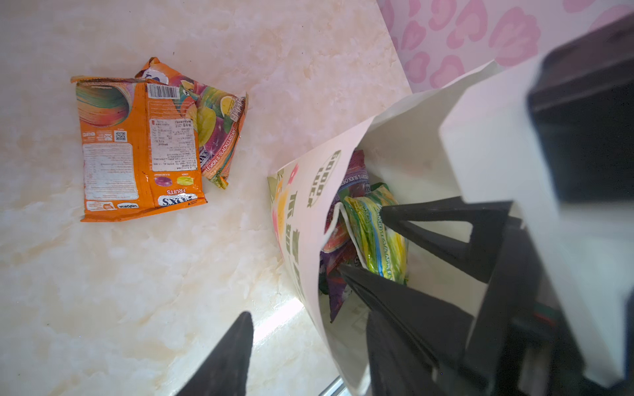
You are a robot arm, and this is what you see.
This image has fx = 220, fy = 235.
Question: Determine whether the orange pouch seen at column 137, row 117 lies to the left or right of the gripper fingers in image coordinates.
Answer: Left

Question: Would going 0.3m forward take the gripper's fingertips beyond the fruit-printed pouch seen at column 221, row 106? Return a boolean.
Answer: True

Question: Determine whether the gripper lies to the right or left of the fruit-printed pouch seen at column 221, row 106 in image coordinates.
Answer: Right

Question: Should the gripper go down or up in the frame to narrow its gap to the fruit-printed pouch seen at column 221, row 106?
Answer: Up

